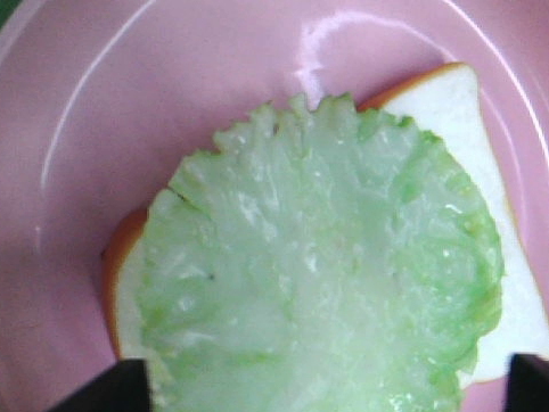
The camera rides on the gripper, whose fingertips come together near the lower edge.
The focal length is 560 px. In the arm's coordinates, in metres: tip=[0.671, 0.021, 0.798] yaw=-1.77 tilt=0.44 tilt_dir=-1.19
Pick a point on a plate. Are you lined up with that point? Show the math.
Plate: at (92, 96)
Going straight down, the gripper lands at: (276, 347)
Gap right in the picture ≈ -0.044 m
Gap up in the picture ≈ 0.067 m
Picture right, in the arm's axes = (cos(yaw), sin(yaw)) = (cos(-1.77), sin(-1.77)) = (-0.198, -0.980)
Picture up, in the arm's axes = (-sin(yaw), cos(yaw)) = (0.980, -0.198)
Move = gap right × picture right + gap up × picture up = -0.044 × (-0.198, -0.980) + 0.067 × (0.980, -0.198) = (0.074, 0.030) m
Goal = tip + move = (0.671, 0.021) + (0.074, 0.030) = (0.745, 0.051) m
Length of the move = √(0.074² + 0.030²) = 0.080 m
Lined up (within 0.02 m)? 0.080 ≥ 0.02, so no
